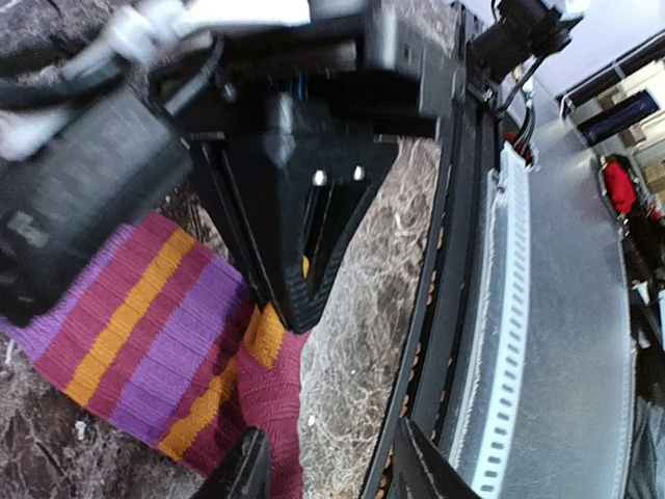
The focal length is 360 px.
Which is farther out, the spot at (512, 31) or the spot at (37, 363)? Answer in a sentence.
Of the spot at (512, 31) and the spot at (37, 363), the more remote from the camera is the spot at (512, 31).
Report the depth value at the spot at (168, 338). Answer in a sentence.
Relative to the camera, the spot at (168, 338) sits at a depth of 130 mm.
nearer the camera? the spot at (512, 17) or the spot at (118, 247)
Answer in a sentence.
Comparing the spot at (512, 17) with the spot at (118, 247), the nearer to the camera is the spot at (118, 247).
